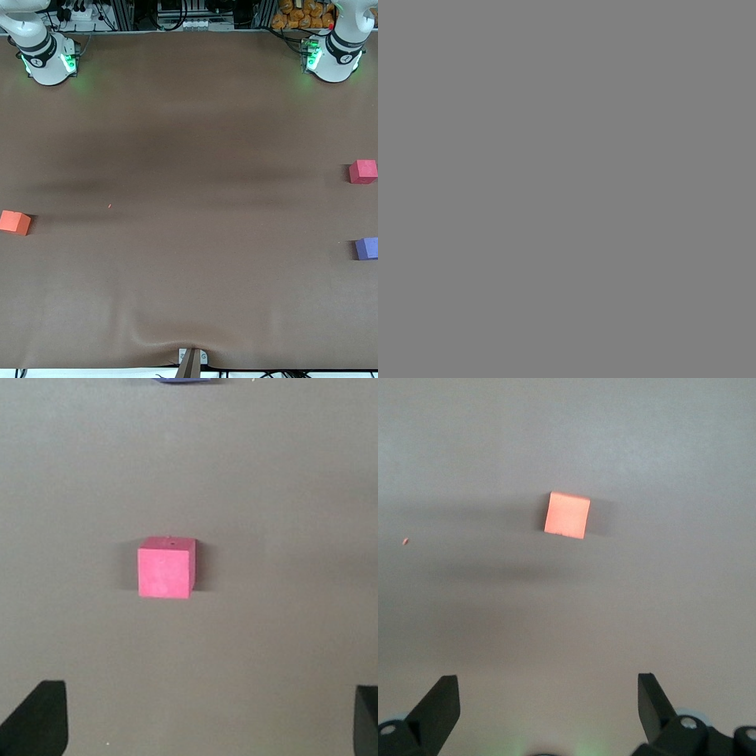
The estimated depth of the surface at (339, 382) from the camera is twenty-two inches.
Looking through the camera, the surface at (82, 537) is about twenty-five inches away.
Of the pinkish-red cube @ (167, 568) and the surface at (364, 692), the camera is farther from the pinkish-red cube @ (167, 568).
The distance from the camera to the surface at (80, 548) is twenty-five inches.
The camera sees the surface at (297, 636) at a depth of twenty-five inches.
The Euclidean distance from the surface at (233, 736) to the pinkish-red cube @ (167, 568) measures eleven inches.
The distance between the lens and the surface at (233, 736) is twenty-seven inches.
